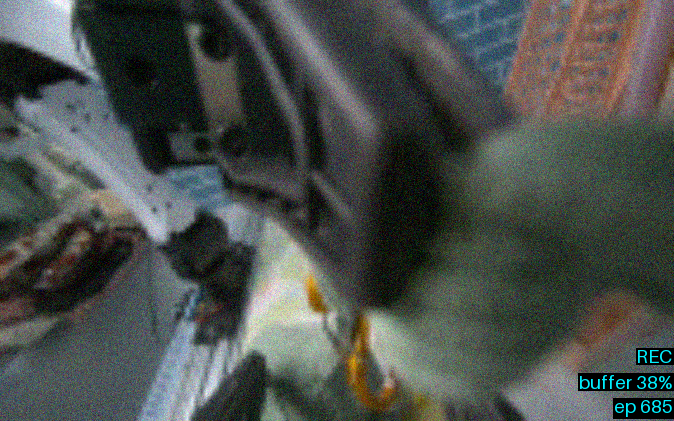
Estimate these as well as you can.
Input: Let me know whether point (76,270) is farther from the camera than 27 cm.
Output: Yes
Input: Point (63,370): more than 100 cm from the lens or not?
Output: No
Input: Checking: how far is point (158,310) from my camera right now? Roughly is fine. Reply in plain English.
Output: In camera coordinates, point (158,310) has a depth of 49 cm.
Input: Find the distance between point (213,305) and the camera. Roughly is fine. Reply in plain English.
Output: In this image, the depth of point (213,305) is roughly 44 cm.
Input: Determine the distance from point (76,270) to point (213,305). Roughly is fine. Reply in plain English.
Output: Point (213,305) lies at a distance from point (76,270) of about 38 cm.
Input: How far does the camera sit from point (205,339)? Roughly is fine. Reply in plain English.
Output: Relative to the camera, point (205,339) sits at a depth of 39 cm.
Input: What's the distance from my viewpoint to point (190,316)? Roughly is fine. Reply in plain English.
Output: Along the camera's viewing axis, point (190,316) is 45 cm out.
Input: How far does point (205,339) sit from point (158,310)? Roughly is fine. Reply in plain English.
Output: The real-world distance between point (158,310) and point (205,339) is approximately 17 cm.
